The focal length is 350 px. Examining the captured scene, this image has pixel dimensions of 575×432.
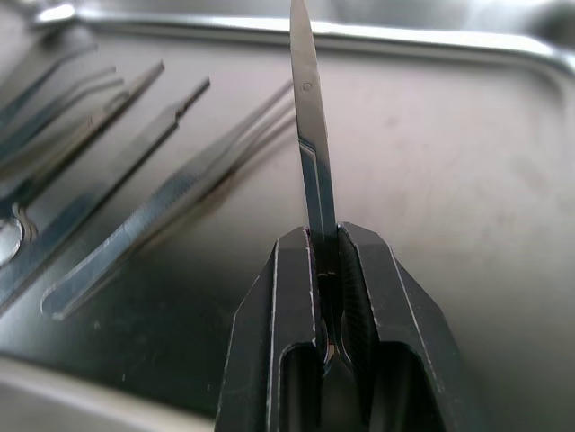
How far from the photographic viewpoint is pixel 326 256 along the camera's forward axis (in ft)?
0.301

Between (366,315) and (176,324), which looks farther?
(176,324)

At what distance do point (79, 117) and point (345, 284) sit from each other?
172 millimetres

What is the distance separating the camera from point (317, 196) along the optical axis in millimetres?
99

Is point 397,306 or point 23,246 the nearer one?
point 397,306

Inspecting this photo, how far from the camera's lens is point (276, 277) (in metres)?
0.070

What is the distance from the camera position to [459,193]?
0.434 feet

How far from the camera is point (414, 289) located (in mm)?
68

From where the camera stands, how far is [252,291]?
7.1cm

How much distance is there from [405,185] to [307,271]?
3.12 inches

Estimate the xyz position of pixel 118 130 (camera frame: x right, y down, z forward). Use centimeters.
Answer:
(-8.2, -4.0, 17.1)

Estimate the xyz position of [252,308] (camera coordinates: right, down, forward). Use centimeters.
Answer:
(-0.7, 1.8, 6.7)

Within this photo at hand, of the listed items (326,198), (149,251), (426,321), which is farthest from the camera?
(149,251)

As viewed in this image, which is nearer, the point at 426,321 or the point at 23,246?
the point at 426,321

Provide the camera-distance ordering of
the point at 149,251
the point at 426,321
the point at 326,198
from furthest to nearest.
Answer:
the point at 149,251
the point at 326,198
the point at 426,321

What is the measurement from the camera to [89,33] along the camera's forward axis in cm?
23.0

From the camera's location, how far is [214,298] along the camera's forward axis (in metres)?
0.111

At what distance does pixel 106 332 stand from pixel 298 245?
0.072 meters

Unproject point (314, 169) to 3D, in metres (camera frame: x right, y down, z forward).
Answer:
(0.008, -0.013, 0.101)

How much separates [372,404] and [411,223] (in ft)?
0.249

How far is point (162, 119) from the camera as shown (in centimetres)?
17.0

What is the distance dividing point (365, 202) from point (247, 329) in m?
0.082

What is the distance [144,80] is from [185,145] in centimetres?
6.3
